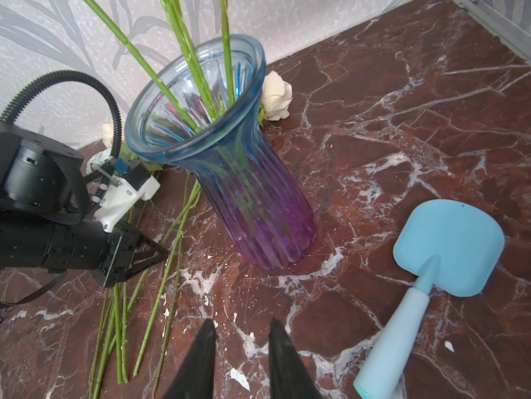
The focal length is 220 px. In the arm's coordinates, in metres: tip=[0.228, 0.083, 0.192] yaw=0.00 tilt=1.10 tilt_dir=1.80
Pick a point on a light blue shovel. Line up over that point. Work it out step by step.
Light blue shovel: pixel (445, 248)
Where the gripper would land: (309, 347)
Error right in the image ≈ 0.146 m
Error up in the image ≈ 0.075 m
Image right, in the arm's axes = (cos(yaw), sin(yaw)) = (cos(0.00), sin(0.00)) = (1.000, 0.000)
Image up, in the arm's axes = (-sin(yaw), cos(yaw)) = (0.000, 1.000)
Move = error right × image right + error up × image up = 0.146 × (1.000, 0.000) + 0.075 × (0.000, 1.000) = (0.146, 0.075) m
New position = tip + move = (0.228, 0.083) + (0.146, 0.075) = (0.374, 0.158) m
Distance to move = √(0.146² + 0.075²) = 0.164 m
Already lined up (within 0.02 m)? 0.164 ≥ 0.02, so no
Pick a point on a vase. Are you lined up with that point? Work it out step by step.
Vase: pixel (239, 173)
Where the gripper would land: (309, 347)
Error right in the image ≈ -0.006 m
Error up in the image ≈ 0.094 m
Image right, in the arm's axes = (cos(yaw), sin(yaw)) = (cos(0.00), sin(0.00)) = (1.000, 0.000)
Image up, in the arm's axes = (-sin(yaw), cos(yaw)) = (0.000, 1.000)
Move = error right × image right + error up × image up = -0.006 × (1.000, 0.000) + 0.094 × (0.000, 1.000) = (-0.006, 0.094) m
New position = tip + move = (0.228, 0.083) + (-0.006, 0.094) = (0.222, 0.177) m
Distance to move = √((-0.006)² + 0.094²) = 0.094 m
Lined up (within 0.02 m)? 0.094 ≥ 0.02, so no
